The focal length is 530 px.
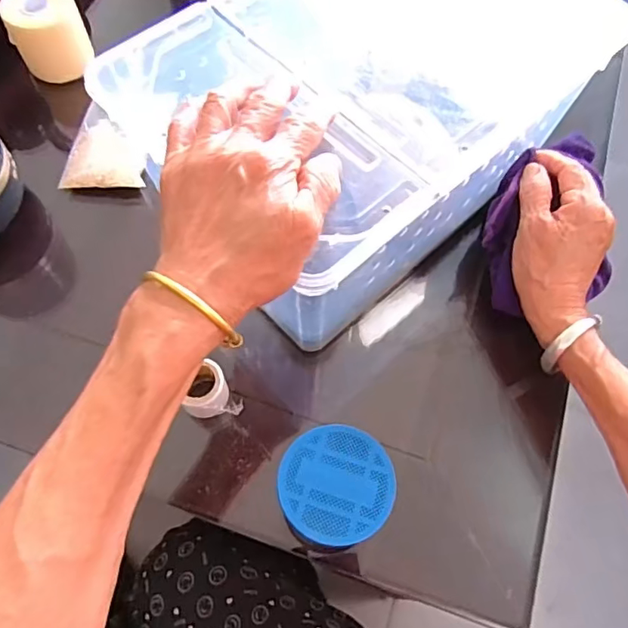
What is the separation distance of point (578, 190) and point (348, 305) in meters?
0.184

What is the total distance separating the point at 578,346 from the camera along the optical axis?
0.359 metres

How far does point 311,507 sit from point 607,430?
0.665 ft

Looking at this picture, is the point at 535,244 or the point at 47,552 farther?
the point at 535,244

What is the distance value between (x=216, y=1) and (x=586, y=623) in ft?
2.916

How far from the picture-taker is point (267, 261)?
0.835 feet

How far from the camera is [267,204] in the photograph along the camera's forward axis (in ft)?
0.824

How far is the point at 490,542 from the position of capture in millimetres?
569

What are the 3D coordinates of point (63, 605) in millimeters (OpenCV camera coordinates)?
(-106, 123, 219)

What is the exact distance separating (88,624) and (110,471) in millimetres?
73

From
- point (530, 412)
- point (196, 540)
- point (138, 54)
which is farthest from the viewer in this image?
point (530, 412)

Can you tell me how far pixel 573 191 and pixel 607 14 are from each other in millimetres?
125

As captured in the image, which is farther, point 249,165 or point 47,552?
point 249,165

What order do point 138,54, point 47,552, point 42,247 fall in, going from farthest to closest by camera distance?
1. point 42,247
2. point 138,54
3. point 47,552

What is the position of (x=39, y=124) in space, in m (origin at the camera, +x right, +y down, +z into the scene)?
(-0.338, -0.232, 0.672)

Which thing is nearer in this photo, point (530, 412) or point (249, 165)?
point (249, 165)

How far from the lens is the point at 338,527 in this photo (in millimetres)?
303

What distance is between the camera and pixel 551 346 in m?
0.376

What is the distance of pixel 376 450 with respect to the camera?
0.327 metres

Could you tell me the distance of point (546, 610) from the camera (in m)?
0.761

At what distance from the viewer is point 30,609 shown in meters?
0.209

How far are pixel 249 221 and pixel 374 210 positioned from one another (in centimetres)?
8.2

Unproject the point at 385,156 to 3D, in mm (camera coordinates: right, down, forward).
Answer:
(42, -91, 311)
